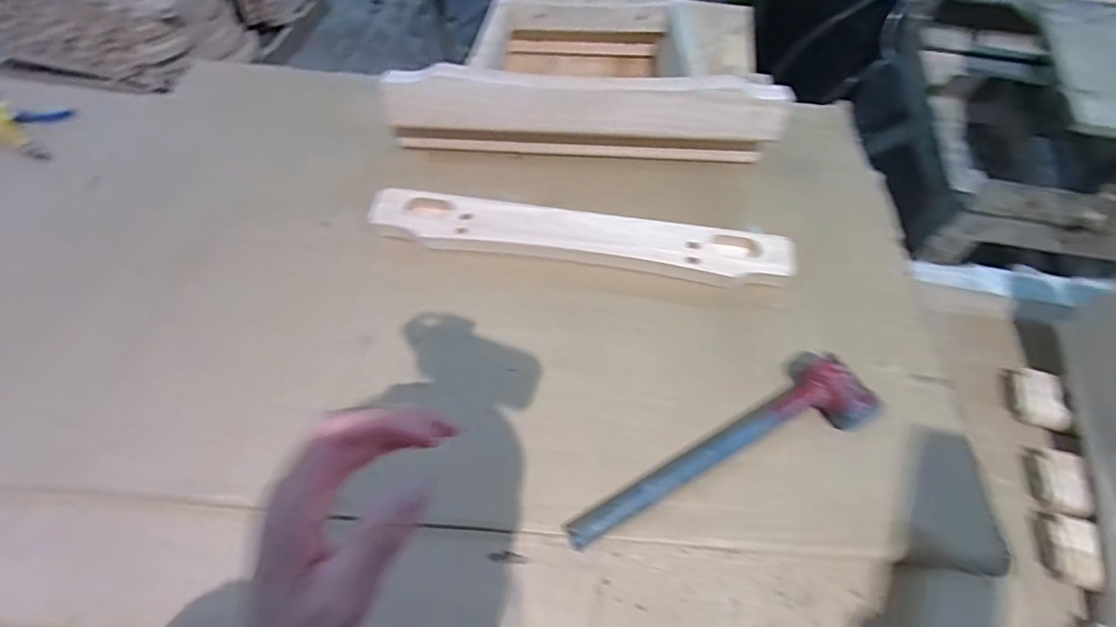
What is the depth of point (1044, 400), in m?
0.609
